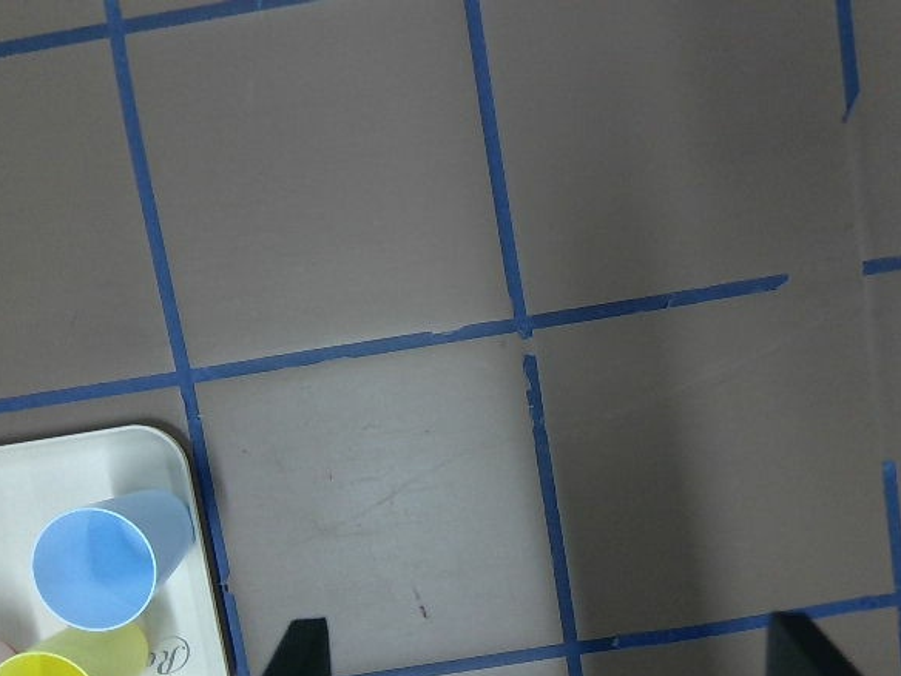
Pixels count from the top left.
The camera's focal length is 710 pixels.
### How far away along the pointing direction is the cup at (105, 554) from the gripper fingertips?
Roughly 29.0 cm

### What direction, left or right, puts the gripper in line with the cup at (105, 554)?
Left

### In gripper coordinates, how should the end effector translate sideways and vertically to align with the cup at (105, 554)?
25.9 cm to the left and 9.1 cm down

